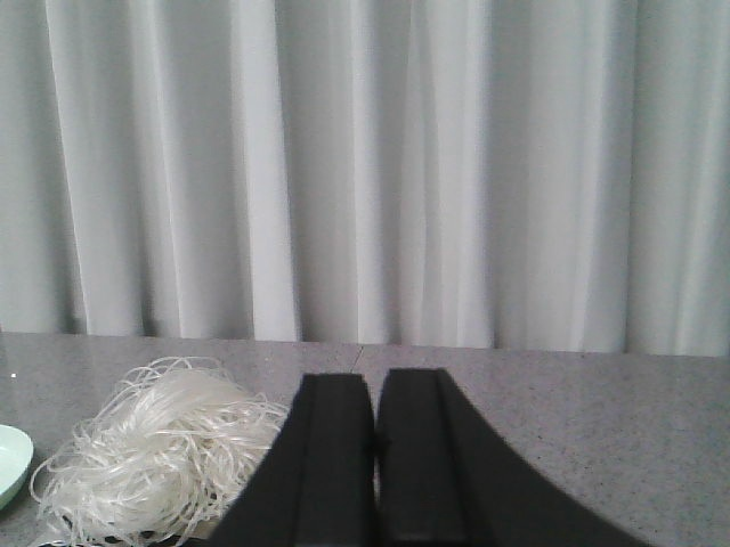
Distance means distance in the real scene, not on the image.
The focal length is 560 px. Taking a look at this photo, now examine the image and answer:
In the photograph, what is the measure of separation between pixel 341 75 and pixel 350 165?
0.11m

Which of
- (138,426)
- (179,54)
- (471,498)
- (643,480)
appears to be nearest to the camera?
(471,498)

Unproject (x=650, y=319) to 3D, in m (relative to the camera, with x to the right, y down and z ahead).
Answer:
(0.362, 0.074, 0.709)

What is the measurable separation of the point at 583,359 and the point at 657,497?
0.870 ft

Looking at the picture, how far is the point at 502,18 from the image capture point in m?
0.65

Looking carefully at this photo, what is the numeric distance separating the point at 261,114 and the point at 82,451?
1.512ft

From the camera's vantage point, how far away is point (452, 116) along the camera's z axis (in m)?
0.69

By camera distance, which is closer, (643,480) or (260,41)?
(643,480)

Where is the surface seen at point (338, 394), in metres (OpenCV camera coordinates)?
(-0.004, 0.023, 0.098)

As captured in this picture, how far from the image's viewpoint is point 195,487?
349mm

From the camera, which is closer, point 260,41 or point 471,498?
point 471,498

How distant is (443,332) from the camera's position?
0.76 m

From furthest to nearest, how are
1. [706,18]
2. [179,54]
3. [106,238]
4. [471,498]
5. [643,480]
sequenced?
[106,238] > [179,54] > [706,18] > [643,480] > [471,498]

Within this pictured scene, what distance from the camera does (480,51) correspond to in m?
0.64

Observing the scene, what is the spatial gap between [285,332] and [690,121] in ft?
1.84

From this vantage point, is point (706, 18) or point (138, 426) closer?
point (138, 426)

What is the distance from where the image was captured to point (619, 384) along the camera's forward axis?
618 mm

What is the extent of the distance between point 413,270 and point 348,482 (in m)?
0.69

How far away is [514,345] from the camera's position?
0.75 m

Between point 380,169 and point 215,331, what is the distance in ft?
1.10

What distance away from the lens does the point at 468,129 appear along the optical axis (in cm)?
67.6

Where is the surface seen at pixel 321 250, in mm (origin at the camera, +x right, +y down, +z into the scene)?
(-56, -14, 773)

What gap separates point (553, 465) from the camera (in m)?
0.47
